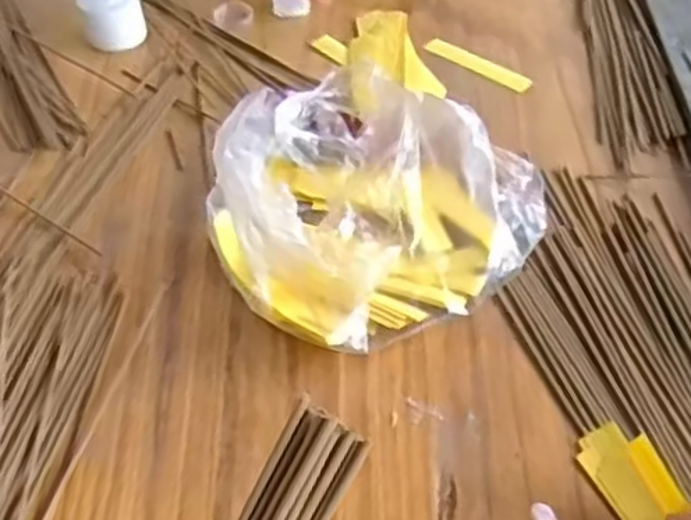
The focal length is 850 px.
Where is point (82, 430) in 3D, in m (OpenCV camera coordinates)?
(-0.161, 0.105, 0.522)

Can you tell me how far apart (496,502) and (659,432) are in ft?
0.363

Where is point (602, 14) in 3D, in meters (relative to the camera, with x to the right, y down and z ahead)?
(0.241, -0.227, 0.810)

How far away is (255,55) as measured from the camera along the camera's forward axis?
813 millimetres

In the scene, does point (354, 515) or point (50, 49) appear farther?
point (50, 49)

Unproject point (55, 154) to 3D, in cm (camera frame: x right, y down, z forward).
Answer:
(-23.7, -8.5, 71.6)

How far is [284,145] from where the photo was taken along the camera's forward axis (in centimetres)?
64.9

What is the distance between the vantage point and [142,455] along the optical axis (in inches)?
20.29

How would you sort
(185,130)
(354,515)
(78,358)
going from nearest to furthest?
(354,515) → (78,358) → (185,130)

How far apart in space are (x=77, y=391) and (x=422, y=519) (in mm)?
233

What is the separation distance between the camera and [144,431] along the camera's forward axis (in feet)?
1.725

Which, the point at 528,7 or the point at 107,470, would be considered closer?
the point at 107,470

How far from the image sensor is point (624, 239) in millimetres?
614

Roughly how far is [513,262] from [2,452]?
34.9 cm

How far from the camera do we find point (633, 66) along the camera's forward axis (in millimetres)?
756

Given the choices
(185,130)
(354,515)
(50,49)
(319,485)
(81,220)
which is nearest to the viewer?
(319,485)

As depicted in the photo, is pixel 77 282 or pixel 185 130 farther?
pixel 185 130

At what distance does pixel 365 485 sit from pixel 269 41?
1.603ft

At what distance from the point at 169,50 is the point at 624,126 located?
0.415 meters

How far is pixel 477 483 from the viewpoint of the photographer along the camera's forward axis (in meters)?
0.484

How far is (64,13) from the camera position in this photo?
33.45 inches

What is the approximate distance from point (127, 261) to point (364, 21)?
0.347 m

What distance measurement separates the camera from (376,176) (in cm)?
61.0
